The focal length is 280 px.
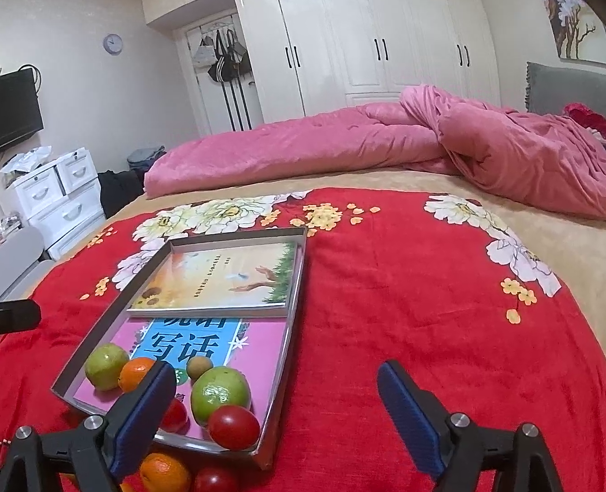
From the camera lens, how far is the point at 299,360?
22.1 cm

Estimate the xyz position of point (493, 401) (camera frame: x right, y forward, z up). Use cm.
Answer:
(14.8, 14.8, -10.8)

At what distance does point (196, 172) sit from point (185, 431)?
0.743 m

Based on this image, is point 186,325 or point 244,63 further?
point 244,63

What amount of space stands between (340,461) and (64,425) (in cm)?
26.7

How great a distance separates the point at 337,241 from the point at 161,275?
0.253m

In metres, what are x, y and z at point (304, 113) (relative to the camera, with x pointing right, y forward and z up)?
(0.037, 2.440, 1.271)

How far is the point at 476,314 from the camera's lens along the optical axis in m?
0.223

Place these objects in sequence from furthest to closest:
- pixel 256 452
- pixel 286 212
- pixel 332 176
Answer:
1. pixel 332 176
2. pixel 286 212
3. pixel 256 452

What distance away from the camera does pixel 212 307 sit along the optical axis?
27.6cm

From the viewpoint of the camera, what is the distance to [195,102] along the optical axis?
297.4 centimetres

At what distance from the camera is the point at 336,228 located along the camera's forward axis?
1.342ft

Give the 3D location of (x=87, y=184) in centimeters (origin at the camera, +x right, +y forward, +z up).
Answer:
(-123.5, 124.4, 41.7)

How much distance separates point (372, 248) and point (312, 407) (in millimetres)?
218

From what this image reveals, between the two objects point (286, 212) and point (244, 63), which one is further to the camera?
point (244, 63)

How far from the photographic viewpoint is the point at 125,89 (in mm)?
1867

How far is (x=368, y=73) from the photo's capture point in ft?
7.043

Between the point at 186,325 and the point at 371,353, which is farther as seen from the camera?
the point at 186,325

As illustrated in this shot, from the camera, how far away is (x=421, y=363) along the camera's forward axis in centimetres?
20.0

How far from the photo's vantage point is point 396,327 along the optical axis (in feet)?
0.773

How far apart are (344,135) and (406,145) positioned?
0.171m

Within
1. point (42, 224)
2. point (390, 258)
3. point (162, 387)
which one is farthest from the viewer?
point (42, 224)

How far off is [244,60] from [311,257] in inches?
128.45
